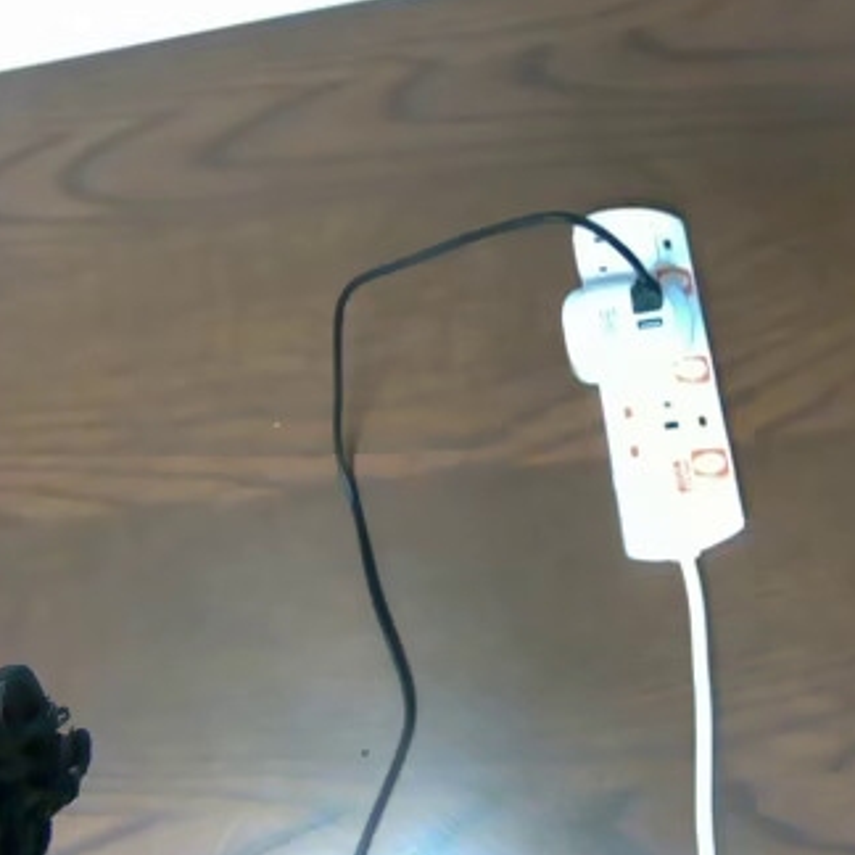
1. Must the end effector translate rightward to align with the socket at (663,402)? True or false?
true
2. Distance the end effector must still advance to draw even with the socket at (663,402)?
36.3 cm
